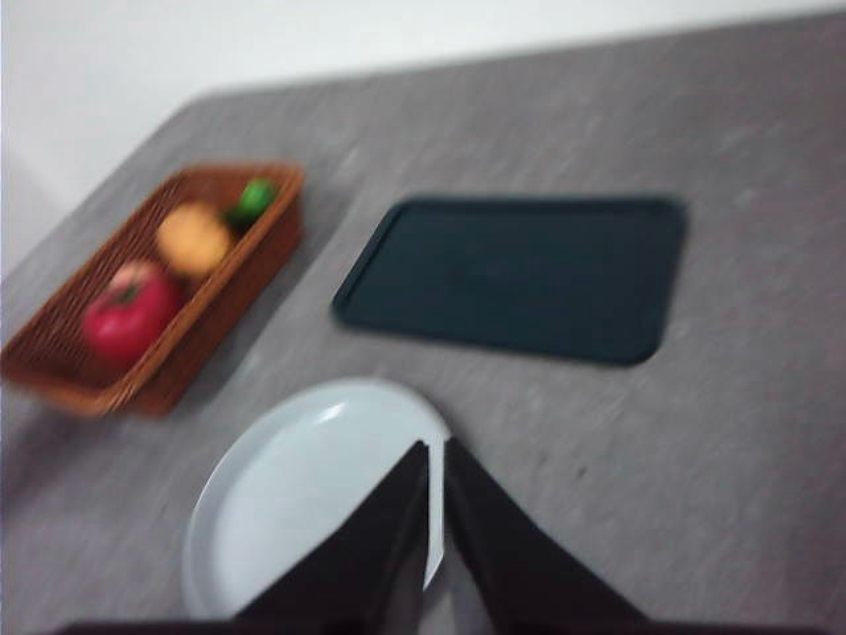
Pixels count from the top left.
Fingertips to the white plate at x=298, y=490, what's the distance?
Answer: Looks like 306 mm.
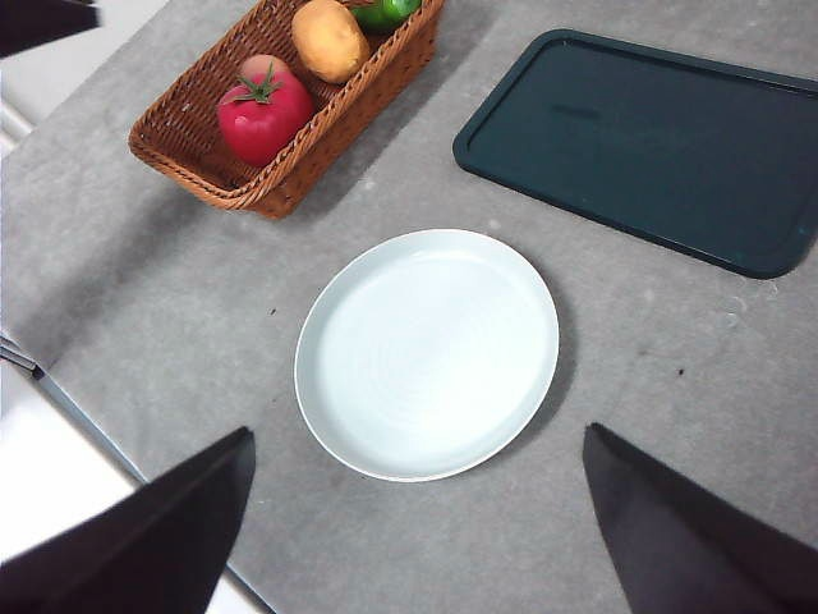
Fingertips to the tomato, what's the distance?
Answer: Looks like 420 mm.
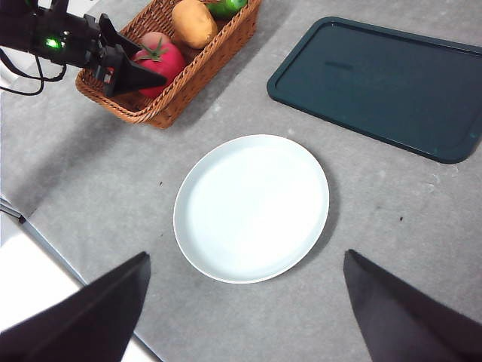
Fingertips to the basket at x=181, y=90, what's the distance?
Answer: Looks like 395 mm.
